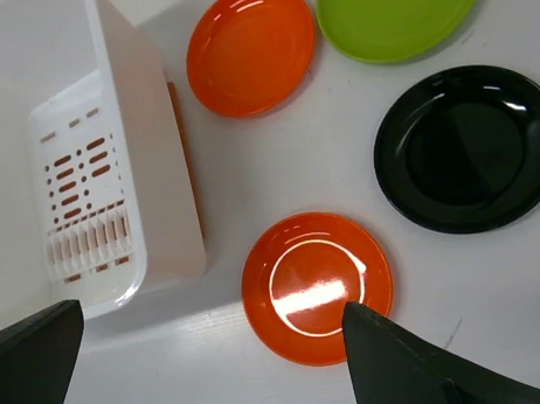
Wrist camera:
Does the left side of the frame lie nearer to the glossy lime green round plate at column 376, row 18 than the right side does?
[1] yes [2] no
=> [2]
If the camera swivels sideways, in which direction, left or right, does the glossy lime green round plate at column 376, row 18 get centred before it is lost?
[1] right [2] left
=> [1]
